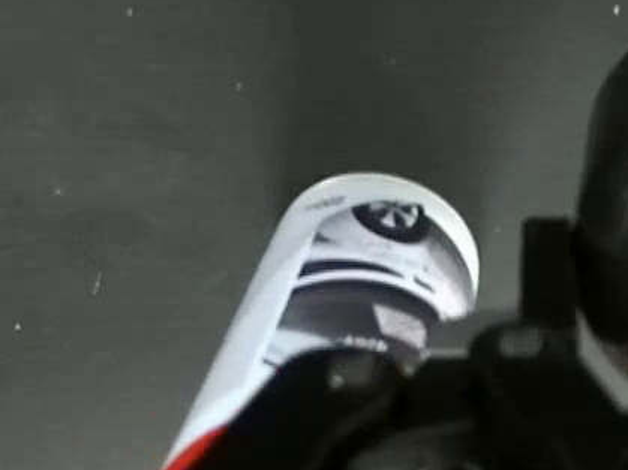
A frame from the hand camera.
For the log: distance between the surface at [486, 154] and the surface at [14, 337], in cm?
14.6 cm
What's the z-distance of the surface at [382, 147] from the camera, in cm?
27.0 cm
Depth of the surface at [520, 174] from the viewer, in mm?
265 mm
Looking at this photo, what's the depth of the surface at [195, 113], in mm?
276 mm
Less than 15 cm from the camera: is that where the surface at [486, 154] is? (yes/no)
No
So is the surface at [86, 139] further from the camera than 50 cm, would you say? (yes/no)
No
